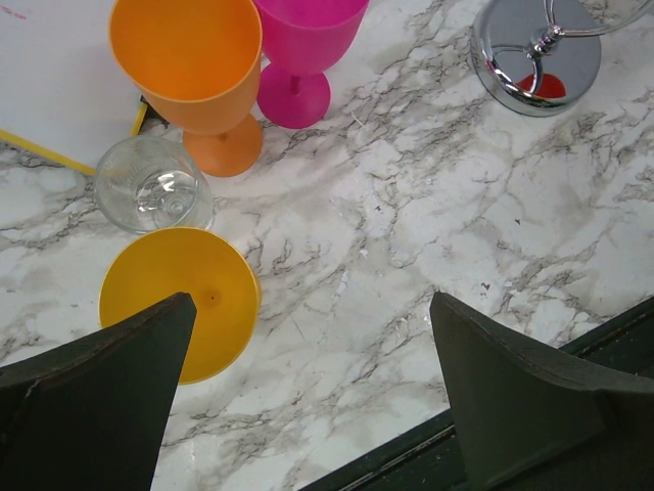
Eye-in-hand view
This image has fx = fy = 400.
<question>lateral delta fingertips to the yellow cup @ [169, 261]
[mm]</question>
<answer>Maybe 91mm to the left.</answer>
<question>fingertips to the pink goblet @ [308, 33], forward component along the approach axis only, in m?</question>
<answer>Around 0.174m to go.</answer>
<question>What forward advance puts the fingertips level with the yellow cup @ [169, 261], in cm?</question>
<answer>The yellow cup @ [169, 261]: 7.0cm.</answer>
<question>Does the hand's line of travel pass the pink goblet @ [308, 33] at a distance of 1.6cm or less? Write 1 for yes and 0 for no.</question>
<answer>0</answer>
